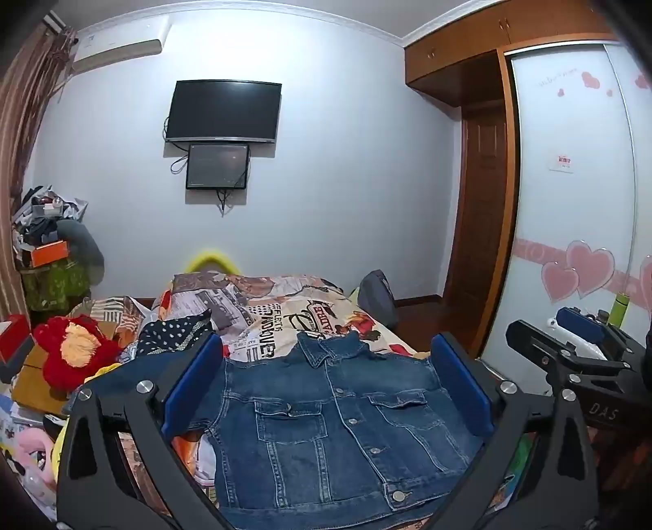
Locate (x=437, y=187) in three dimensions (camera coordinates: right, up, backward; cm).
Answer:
(103.3, 69.9, -209.8)

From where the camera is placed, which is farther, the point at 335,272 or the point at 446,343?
the point at 335,272

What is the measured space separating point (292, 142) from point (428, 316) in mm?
1818

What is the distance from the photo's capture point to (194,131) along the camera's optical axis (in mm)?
1233

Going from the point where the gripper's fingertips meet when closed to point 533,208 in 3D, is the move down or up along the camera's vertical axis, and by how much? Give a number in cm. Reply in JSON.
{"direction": "up", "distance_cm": 31.2}

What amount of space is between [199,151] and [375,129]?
4.228 ft

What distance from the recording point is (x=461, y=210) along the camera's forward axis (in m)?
2.080

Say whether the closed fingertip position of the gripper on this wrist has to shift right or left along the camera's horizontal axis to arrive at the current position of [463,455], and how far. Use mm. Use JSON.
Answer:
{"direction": "right", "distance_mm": 212}

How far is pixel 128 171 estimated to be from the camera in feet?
3.868

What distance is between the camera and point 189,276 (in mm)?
821

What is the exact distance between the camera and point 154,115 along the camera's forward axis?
113.8 cm

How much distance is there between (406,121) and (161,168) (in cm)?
192.1

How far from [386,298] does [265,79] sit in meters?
1.823

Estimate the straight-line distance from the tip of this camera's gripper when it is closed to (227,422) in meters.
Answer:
0.359

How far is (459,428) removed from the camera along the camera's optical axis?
1.110 feet

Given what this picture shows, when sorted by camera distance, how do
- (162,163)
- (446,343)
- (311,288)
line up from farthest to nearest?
(162,163) > (311,288) > (446,343)

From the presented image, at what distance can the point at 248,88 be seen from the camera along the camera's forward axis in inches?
50.38

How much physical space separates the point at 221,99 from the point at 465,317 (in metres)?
2.624

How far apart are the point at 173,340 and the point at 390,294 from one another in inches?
64.35

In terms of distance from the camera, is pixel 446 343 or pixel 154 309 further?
pixel 154 309

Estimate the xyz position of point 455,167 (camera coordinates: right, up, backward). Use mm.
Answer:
(1257, 934, -2093)

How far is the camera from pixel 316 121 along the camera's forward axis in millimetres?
1560

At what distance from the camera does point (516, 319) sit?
103.7 centimetres

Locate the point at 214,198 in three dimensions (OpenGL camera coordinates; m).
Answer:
(-0.721, 0.417, -1.466)

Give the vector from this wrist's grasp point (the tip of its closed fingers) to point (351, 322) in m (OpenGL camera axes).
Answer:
(0.086, -0.177, -0.740)

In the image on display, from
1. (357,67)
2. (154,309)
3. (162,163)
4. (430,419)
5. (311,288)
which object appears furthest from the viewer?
(357,67)

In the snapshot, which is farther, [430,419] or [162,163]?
[162,163]
